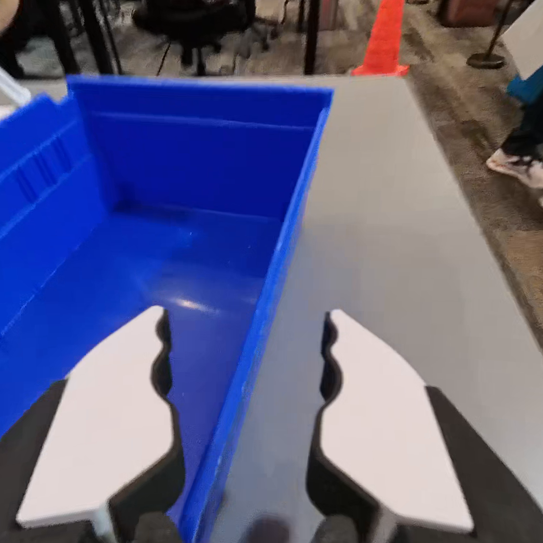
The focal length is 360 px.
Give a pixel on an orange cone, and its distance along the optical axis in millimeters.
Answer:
(387, 12), 2572 millimeters

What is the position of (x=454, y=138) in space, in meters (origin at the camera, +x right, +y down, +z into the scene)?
(0.952, -0.658, 2.098)

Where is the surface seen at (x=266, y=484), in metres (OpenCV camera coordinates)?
(-0.002, 0.111, 0.168)

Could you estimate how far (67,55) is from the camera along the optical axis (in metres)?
1.930

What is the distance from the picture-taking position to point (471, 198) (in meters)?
1.670

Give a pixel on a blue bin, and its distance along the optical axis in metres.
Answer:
(17, 274), 0.252 metres

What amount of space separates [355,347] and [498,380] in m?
0.163

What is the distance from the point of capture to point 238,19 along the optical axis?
2.069 m

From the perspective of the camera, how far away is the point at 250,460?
17.7cm

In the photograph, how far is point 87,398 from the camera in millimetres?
79

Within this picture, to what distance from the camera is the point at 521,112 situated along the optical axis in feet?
7.570

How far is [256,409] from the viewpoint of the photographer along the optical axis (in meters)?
0.200

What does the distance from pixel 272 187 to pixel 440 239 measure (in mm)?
148

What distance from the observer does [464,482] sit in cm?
6.5
